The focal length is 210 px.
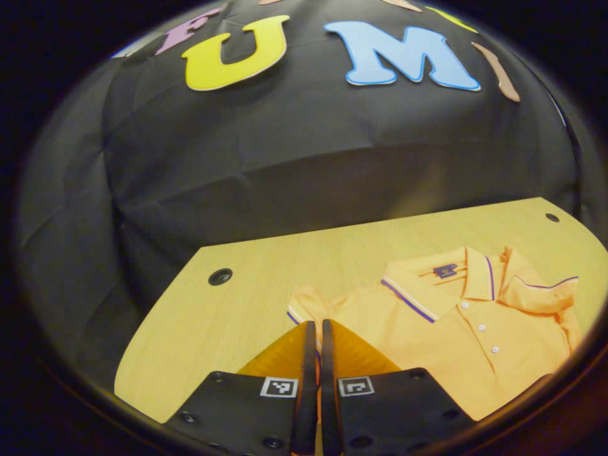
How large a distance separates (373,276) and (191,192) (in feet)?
1.724

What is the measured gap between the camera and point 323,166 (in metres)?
0.429

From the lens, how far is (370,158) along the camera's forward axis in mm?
399

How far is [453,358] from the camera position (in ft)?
0.390

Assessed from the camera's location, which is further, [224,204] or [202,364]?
[224,204]

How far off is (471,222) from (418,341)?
34.1 cm

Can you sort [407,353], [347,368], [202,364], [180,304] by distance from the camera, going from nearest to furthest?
[347,368]
[407,353]
[202,364]
[180,304]

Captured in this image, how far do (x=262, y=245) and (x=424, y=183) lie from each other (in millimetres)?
420

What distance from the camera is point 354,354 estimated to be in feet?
0.281

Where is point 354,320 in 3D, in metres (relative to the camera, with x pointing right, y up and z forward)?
(0.058, -0.125, 0.212)

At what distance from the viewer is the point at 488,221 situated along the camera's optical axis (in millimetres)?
317

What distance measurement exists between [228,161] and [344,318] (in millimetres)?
466

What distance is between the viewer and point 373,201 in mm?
446

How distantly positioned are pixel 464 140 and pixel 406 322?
0.487 meters

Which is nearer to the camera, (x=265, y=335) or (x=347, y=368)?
(x=347, y=368)

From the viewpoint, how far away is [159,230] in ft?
1.935

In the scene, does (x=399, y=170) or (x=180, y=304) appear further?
(x=399, y=170)

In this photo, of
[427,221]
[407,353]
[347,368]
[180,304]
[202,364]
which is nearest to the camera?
[347,368]

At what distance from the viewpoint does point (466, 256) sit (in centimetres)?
23.7

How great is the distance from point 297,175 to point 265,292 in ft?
0.962

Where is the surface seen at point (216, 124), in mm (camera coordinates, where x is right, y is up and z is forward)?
(-232, 307, 432)

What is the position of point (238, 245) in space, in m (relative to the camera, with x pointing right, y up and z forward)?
(-0.171, -0.050, 0.507)

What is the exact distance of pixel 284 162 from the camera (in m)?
0.441
